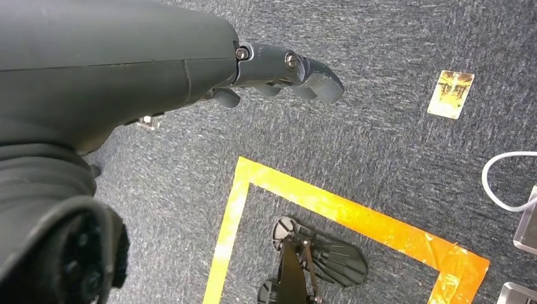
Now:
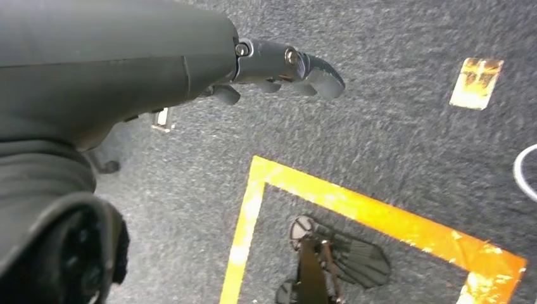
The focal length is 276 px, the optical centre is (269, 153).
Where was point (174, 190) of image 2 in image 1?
[159, 188]
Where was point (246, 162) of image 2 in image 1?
[231, 162]
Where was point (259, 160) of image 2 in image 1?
[244, 161]
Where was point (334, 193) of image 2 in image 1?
[316, 195]
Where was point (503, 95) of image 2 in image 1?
[474, 106]
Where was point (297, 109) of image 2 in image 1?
[282, 112]
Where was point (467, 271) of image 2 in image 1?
[437, 271]
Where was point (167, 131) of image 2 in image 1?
[152, 129]
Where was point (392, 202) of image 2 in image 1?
[371, 205]
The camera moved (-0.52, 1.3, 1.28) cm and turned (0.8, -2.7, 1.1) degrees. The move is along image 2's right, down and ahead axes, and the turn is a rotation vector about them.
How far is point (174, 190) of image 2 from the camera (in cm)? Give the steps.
In image 1: (159, 188)
Lens distortion: small
Without the rotation = (159, 188) rotated by (-0.8, 2.7, -1.1) degrees = (174, 193)
Shift in y = 193 - 190 = 3 px, too small to triangulate
Estimated depth ≈ 85.4 cm
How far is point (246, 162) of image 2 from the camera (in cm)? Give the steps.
In image 1: (231, 162)
Lens distortion: small
Without the rotation = (231, 162) rotated by (-0.8, 2.7, -1.1) degrees = (244, 166)
Shift in y = 166 - 162 = 4 px, too small to triangulate
Estimated depth ≈ 71.0 cm
